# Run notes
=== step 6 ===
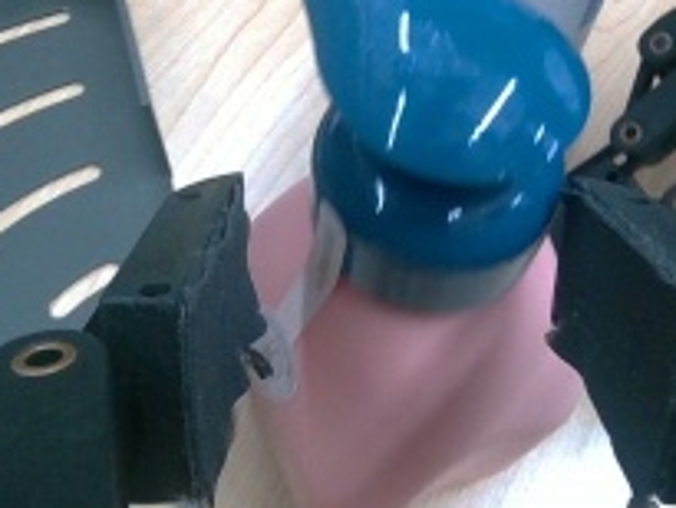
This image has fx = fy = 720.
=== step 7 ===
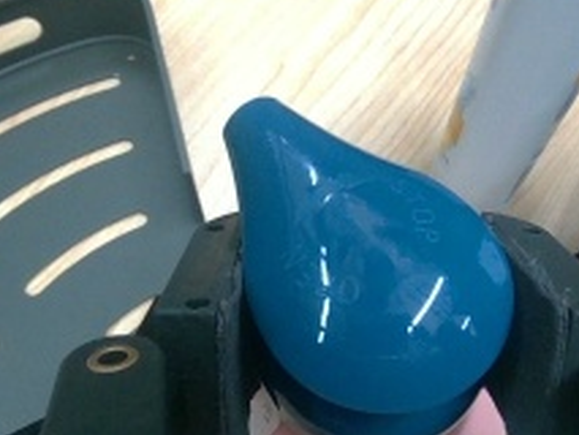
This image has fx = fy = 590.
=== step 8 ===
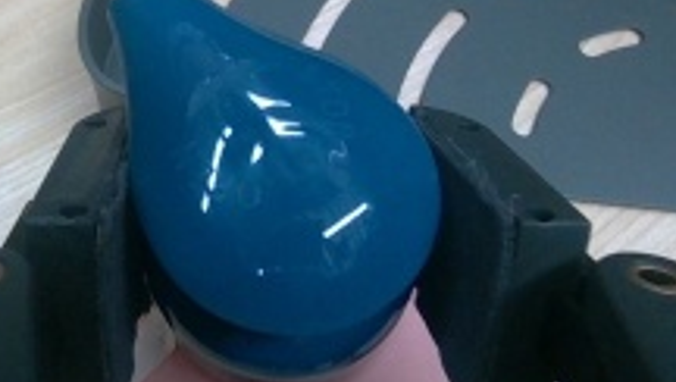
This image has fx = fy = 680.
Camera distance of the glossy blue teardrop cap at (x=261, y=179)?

roughly 8.1 centimeters

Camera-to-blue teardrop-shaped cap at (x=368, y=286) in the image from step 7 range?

roughly 8.0 centimeters

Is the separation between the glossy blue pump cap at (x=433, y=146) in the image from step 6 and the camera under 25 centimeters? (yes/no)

yes

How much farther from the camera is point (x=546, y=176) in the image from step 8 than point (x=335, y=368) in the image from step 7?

17.1 centimeters

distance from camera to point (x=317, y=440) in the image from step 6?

roughly 15.1 centimeters

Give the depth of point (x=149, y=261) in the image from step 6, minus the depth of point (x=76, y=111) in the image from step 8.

-15.2 centimeters

